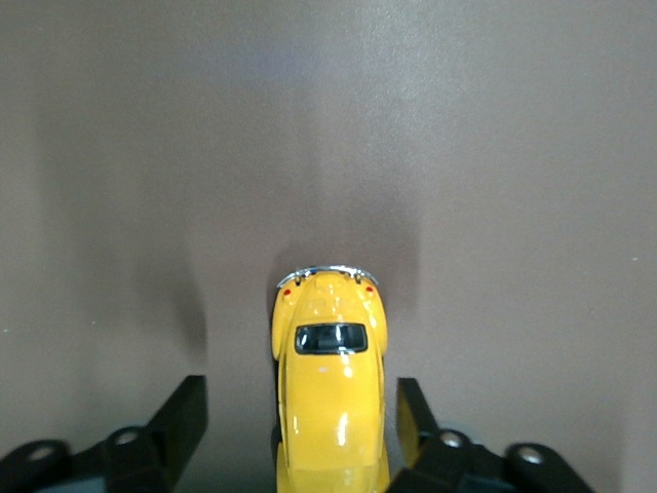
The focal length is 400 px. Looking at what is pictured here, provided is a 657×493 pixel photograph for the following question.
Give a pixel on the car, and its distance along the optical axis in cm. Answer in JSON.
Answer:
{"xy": [331, 390], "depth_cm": 14.3}

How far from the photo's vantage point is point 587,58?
0.166 metres

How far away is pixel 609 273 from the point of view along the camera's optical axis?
177mm

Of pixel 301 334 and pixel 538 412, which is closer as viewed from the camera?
pixel 301 334

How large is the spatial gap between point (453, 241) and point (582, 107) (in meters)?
0.079

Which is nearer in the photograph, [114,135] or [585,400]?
[114,135]

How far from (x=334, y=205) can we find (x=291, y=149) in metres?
0.029

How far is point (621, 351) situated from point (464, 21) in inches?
6.41

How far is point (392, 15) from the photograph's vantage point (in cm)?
16.1

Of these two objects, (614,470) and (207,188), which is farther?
(614,470)

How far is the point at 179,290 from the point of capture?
168 millimetres

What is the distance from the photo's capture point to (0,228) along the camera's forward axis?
0.162 metres

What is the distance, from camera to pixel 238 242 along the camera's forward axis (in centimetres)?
16.7

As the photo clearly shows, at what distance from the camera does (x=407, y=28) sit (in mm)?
161

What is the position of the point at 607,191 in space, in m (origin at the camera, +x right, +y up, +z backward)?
(0.121, 0.025, -0.173)

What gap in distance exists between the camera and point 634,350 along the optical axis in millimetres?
181

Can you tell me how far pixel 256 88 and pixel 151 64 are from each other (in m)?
0.043

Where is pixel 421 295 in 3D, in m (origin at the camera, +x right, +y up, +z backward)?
(0.040, -0.021, -0.174)
